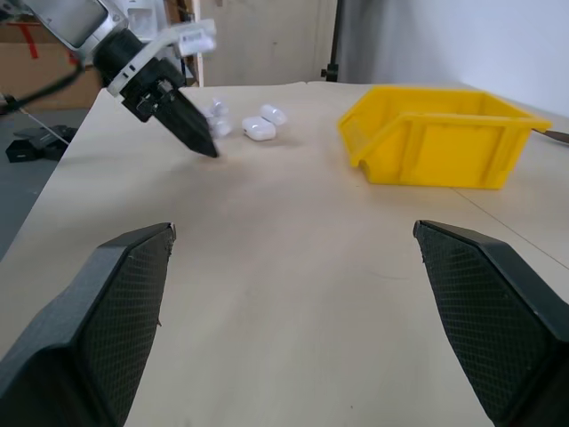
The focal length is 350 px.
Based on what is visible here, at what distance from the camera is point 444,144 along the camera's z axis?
348 mm

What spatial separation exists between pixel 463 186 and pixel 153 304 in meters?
0.378

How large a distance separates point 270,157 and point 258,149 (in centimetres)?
2.9

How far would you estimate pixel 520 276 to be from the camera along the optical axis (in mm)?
66

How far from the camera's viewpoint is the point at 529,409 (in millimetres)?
61

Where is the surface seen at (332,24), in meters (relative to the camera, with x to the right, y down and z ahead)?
(0.161, -0.576, 1.069)

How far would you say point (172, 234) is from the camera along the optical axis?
10.4cm

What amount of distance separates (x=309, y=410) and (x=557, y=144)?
0.574 m

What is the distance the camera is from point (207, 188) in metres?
0.352

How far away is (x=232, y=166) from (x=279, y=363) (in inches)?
9.88

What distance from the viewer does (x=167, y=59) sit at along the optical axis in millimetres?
338

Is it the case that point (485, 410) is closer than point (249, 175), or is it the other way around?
point (485, 410)

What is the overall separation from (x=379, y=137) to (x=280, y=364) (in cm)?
23.6

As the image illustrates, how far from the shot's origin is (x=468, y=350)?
7.6cm

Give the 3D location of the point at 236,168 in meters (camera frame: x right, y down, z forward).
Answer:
(-0.049, -0.049, 0.391)

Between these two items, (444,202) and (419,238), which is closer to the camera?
(419,238)

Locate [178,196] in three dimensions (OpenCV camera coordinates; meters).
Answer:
(-0.097, -0.016, 0.336)

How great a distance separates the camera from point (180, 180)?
363mm

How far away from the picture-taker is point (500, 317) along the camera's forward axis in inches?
2.60

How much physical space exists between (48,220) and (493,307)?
1.097 ft

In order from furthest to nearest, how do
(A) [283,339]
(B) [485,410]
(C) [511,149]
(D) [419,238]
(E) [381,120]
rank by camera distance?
1. (E) [381,120]
2. (C) [511,149]
3. (A) [283,339]
4. (D) [419,238]
5. (B) [485,410]

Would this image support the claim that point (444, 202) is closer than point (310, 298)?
No

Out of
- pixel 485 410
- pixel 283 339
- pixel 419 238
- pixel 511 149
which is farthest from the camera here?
pixel 511 149
